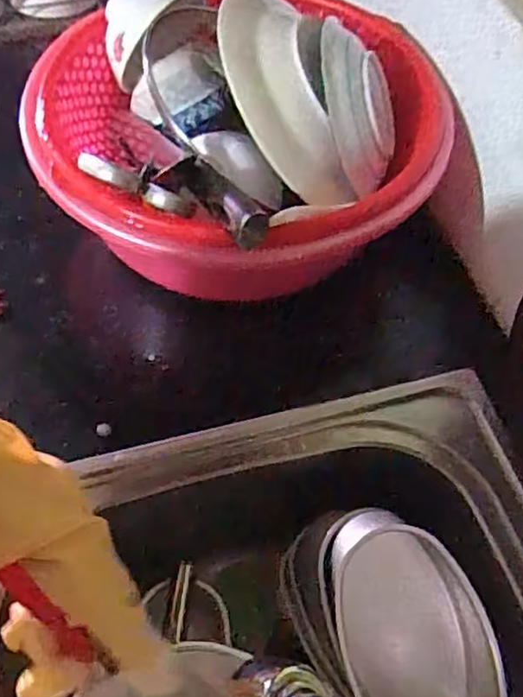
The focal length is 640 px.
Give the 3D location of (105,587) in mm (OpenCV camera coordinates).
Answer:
(-104, 160, 404)

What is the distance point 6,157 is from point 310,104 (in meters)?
0.553

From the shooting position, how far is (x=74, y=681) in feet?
1.331

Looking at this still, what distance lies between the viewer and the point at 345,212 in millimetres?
512

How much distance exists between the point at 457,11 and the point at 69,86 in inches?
14.21

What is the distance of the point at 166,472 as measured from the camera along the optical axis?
51.7cm

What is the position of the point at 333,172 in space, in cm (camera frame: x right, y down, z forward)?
(5.9, -14.6, 57.0)

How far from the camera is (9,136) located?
0.906 m

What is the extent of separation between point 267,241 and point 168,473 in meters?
0.201

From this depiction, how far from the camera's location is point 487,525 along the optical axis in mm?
499

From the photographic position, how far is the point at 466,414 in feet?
1.798

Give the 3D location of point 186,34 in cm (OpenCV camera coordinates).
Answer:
(-7.3, -28.5, 62.6)

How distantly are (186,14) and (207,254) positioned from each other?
0.256m

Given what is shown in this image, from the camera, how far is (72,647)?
0.404m

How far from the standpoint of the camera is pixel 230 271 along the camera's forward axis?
522 mm

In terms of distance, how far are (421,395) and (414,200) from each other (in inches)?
6.37

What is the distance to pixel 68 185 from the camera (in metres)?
0.522
